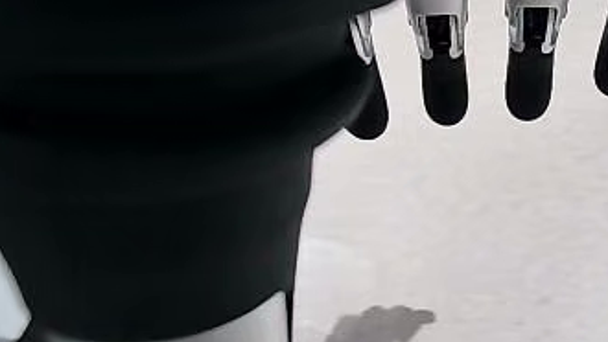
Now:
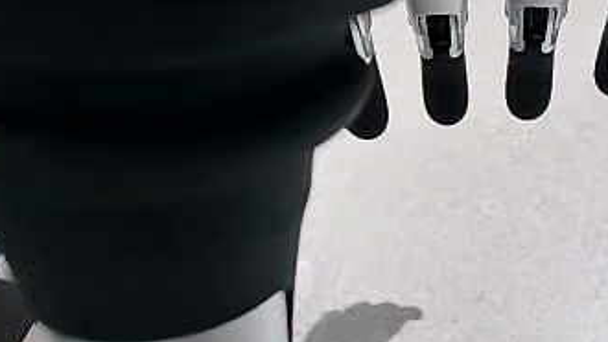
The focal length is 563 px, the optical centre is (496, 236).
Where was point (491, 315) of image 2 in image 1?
[556, 316]
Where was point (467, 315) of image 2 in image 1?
[531, 316]
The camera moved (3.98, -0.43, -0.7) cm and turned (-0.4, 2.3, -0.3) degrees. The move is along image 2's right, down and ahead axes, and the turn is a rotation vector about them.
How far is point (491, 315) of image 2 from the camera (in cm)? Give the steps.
Match in image 1: (556, 316)
Lens distortion: small
With the camera's turn undone = (556, 316) rotated by (0.4, -2.3, 0.3) degrees = (533, 312)
Disparity in x = 533 − 491 = 42 px
Pixels from centre = 533 − 496 = 37 px
Depth = (focal length × move right − pixels from centre × move ahead) / disparity = (563 × 3.98 − 37 × (-0.7)) / 42 = (2240.74 − (-25.9)) / 42 = 2266.64 / 42 = 54.0 cm
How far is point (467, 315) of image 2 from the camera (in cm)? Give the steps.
Match in image 1: (531, 316)
Lens distortion: small
With the camera's turn undone = (531, 316) rotated by (0.4, -2.3, 0.3) degrees = (508, 312)
Disparity in x = 508 − 467 = 41 px
Pixels from centre = 508 − 496 = 12 px
Depth = (focal length × move right − pixels from centre × move ahead) / disparity = (563 × 3.98 − 12 × (-0.7)) / 41 = (2240.74 − (-8.4)) / 41 = 2249.14 / 41 = 54.9 cm
